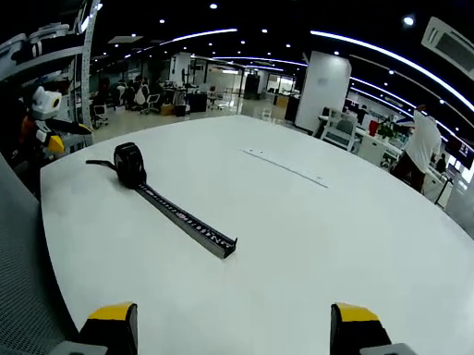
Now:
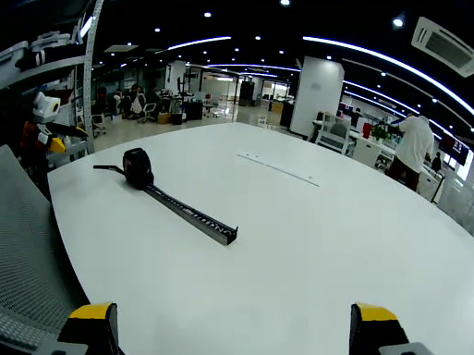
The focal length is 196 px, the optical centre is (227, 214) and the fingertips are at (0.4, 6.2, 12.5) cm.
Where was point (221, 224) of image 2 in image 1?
[218, 233]
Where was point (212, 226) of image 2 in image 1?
[207, 236]
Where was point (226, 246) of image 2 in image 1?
[223, 260]
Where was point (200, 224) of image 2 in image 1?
[194, 232]
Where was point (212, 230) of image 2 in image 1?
[207, 240]
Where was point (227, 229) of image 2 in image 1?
[225, 240]
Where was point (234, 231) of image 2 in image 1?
[232, 243]
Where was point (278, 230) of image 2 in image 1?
[282, 239]
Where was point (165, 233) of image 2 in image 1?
[155, 242]
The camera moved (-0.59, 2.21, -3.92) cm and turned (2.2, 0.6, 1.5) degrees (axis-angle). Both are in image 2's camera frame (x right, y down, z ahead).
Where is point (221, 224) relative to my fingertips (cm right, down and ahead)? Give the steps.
Match in image 1: (218, 233)
Lens distortion: small
Corrected for the turn = (218, 233) rotated by (-2.2, -0.6, -1.5) degrees = (216, 241)
Disparity in y = 241 - 224 = 17 px
Pixels from centre = 241 - 214 = 27 px
Depth = (focal length * move down - pixels from centre * move ahead) / disparity = (196 * 2.21 - 27 * (-3.92)) / 17 = (433.16 - (-105.84)) / 17 = 539 / 17 = 31.7 cm
Right of the camera = (x - centre x) * depth / focal length = (221 - 227) * 31.7 / 196 = -1.0 cm
Down from the camera = (y - centre y) * depth / focal length = (224 - 214) * 31.7 / 196 = 1.6 cm
From the fingertips = (right, down, depth) - fingertips = (-1.0, 1.6, 31.7) - (0.4, 6.2, 12.5) = (-1.4, -4.6, 19.2) cm
Between the fingers? no
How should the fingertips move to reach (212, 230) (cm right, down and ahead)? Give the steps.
Match in image 1: (207, 240)
Lens distortion: small
Corrected for the turn = (207, 240) rotated by (-2.2, -0.6, -1.5) degrees = (206, 248)
Disparity in y = 248 - 230 = 18 px
Pixels from centre = 248 - 214 = 34 px
Depth = (focal length * move down - pixels from centre * move ahead) / disparity = (196 * 2.21 - 34 * (-3.92)) / 18 = (433.16 - (-133.28)) / 18 = 566.44 / 18 = 31.5 cm
Right of the camera = (x - centre x) * depth / focal length = (212 - 227) * 31.5 / 196 = -2.4 cm
Down from the camera = (y - centre y) * depth / focal length = (230 - 214) * 31.5 / 196 = 2.6 cm
From the fingertips = (right, down, depth) - fingertips = (-2.4, 2.6, 31.5) - (0.4, 6.2, 12.5) = (-2.8, -3.6, 19.0) cm
Between the fingers? no
